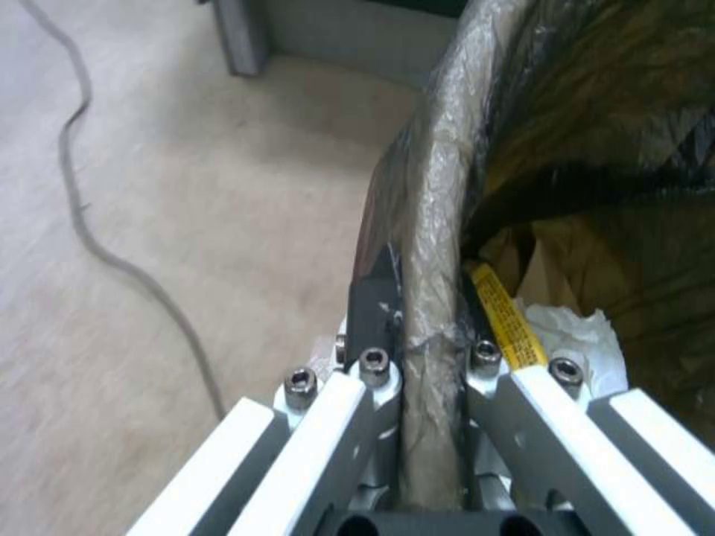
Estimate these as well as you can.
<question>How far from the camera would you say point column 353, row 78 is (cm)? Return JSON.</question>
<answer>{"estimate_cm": 79.3}</answer>
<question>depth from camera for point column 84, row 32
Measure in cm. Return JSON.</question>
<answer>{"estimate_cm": 94.4}</answer>
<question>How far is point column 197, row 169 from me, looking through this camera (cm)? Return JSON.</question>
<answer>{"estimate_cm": 68.1}</answer>
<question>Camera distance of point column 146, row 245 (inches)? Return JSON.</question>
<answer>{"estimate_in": 23.6}</answer>
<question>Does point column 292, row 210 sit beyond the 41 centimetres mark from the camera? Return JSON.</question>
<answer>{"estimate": true}</answer>
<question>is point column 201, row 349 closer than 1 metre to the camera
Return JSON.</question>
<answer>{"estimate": true}</answer>
